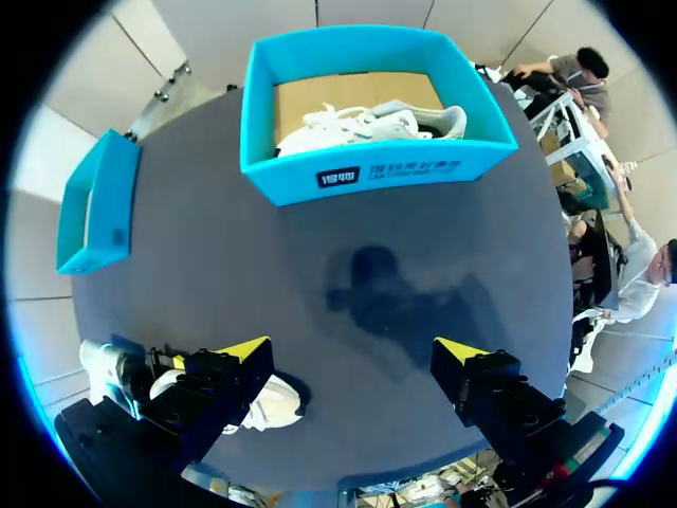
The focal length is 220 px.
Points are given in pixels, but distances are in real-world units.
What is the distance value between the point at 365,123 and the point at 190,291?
408mm

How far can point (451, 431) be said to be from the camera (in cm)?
33.9

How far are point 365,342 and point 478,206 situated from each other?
12.61 inches

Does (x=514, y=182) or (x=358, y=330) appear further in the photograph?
(x=514, y=182)

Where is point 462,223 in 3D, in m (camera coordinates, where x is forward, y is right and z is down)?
(0.362, 0.197, -0.066)

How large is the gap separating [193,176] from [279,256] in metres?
0.264

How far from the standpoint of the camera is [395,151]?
0.760ft

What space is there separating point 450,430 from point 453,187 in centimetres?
49.7

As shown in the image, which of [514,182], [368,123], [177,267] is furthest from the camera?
[514,182]

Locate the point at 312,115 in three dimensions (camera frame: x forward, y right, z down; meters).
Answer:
(0.261, -0.057, -0.203)

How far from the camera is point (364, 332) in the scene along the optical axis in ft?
1.128

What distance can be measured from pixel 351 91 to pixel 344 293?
396 mm

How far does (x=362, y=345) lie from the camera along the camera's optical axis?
0.343 meters

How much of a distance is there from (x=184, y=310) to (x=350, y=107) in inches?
19.81

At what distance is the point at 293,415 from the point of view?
0.269 metres

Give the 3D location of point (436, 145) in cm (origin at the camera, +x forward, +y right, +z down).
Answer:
(22.3, 9.7, -13.5)

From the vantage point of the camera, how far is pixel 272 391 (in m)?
0.279

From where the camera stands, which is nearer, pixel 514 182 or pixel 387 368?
pixel 387 368

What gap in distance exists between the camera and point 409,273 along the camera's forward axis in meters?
0.352

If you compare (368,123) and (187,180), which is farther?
(187,180)

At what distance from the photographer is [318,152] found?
0.692 feet

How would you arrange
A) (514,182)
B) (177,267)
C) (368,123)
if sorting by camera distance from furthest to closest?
(514,182)
(177,267)
(368,123)

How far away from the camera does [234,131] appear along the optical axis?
349 millimetres
